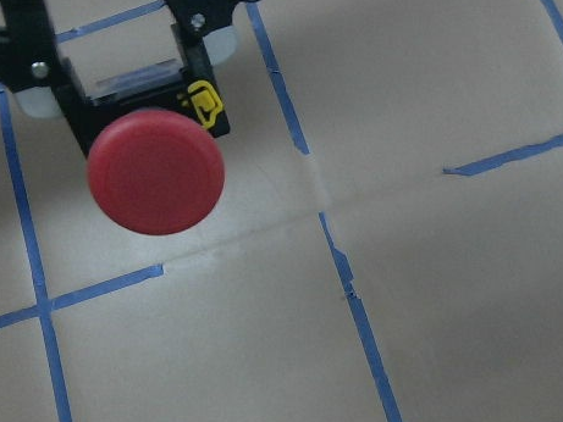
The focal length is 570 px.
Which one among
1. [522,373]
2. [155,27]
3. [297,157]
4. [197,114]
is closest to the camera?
[197,114]

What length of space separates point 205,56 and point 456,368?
12.17 inches

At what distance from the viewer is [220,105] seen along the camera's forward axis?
0.682ft

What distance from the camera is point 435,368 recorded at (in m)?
0.41

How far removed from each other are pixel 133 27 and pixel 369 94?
0.737ft

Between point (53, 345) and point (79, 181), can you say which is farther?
point (79, 181)

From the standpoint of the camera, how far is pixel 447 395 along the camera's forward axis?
1.320 ft

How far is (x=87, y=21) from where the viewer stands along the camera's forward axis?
1.772 ft

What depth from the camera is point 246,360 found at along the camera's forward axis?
0.43 meters

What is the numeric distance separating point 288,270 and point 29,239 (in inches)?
8.66

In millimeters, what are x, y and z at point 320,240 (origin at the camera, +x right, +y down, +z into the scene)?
(31, 24, 449)

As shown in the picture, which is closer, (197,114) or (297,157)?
(197,114)

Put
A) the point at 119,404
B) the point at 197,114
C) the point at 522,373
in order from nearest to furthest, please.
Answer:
the point at 197,114, the point at 522,373, the point at 119,404

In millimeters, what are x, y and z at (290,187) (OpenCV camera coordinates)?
(7, -19, 466)

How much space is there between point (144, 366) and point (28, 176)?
197mm

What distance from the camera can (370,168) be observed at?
461 mm

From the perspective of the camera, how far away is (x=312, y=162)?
0.47 m

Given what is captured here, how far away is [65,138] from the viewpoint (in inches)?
19.97

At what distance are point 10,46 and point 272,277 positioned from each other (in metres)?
0.30

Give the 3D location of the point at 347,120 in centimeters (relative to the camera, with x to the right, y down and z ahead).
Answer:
(5.5, -7.6, 47.6)

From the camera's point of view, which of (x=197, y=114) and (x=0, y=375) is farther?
(x=0, y=375)

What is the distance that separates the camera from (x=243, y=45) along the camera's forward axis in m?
0.51

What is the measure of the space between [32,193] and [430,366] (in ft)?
1.17
